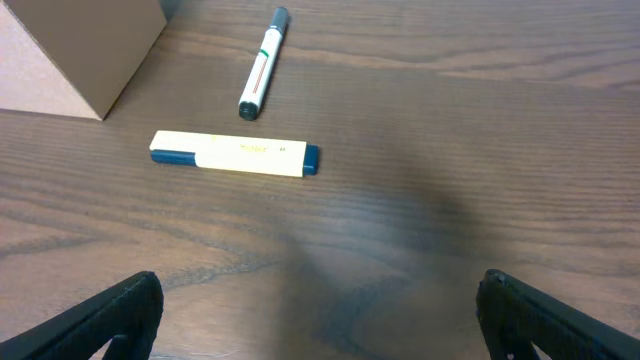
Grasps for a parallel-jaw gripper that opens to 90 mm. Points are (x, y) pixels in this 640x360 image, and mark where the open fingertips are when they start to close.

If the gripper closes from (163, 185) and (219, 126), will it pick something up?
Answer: Yes

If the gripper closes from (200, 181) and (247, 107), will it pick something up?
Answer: No

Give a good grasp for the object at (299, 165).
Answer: [[228, 185], [242, 133]]

